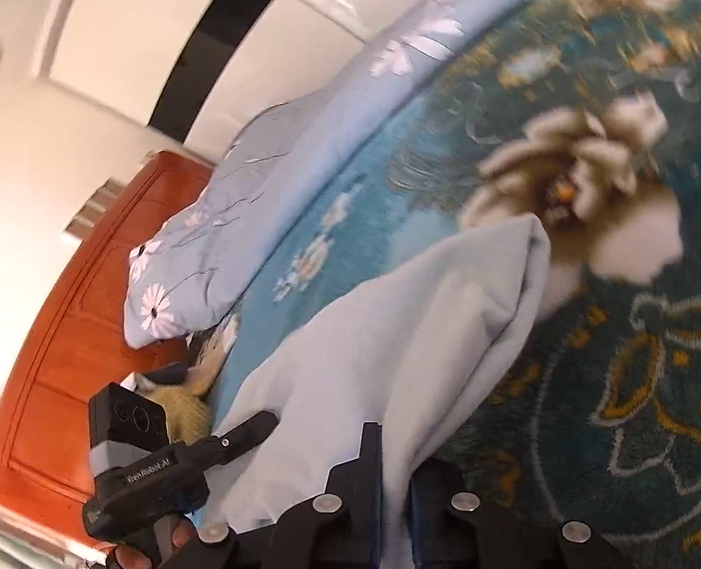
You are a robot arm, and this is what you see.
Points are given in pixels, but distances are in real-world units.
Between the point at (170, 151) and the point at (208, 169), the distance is 10.8 inches.
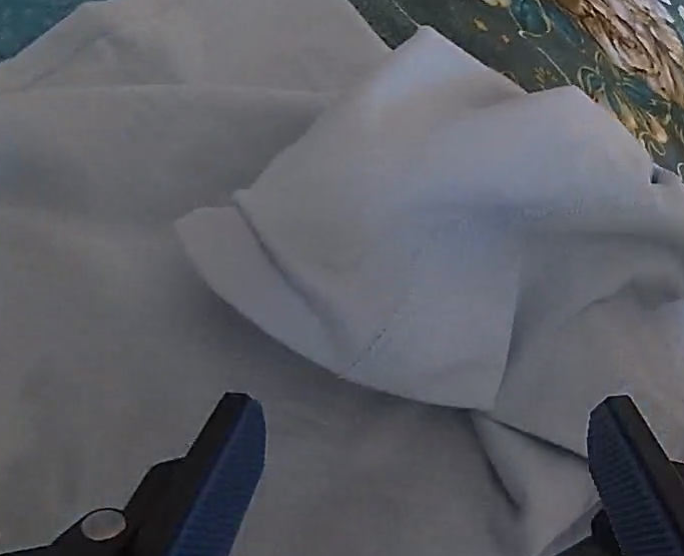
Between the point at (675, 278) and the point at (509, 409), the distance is 3.3 inches.
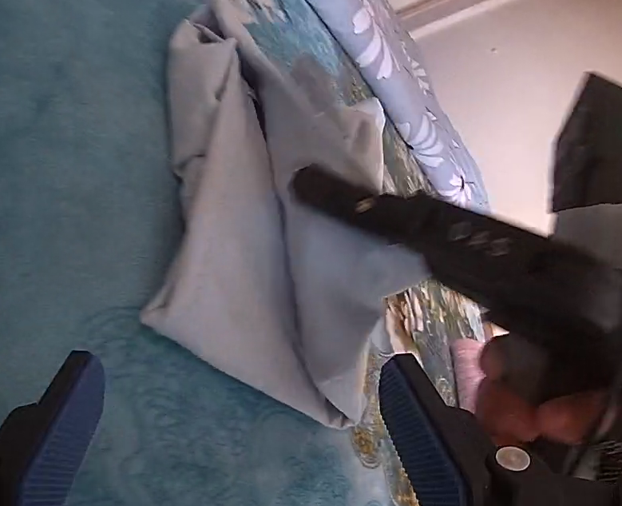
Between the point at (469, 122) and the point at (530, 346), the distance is 122.4 inches.
